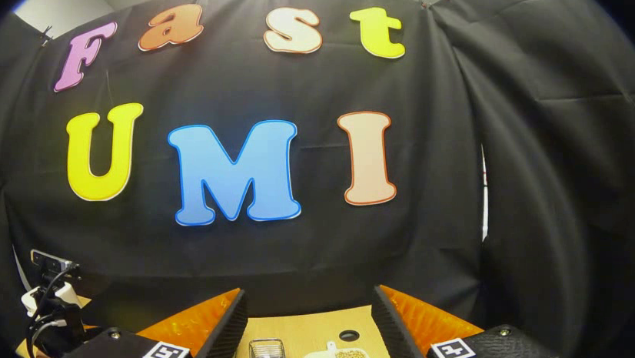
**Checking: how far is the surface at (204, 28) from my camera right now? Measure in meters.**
0.549 meters

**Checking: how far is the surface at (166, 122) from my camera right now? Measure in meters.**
0.541 meters

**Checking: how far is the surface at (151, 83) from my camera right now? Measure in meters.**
0.523 meters

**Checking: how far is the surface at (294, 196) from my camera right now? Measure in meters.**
0.614 meters

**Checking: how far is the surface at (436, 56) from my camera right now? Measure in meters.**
0.655 meters

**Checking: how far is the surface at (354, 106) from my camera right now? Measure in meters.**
0.643 meters

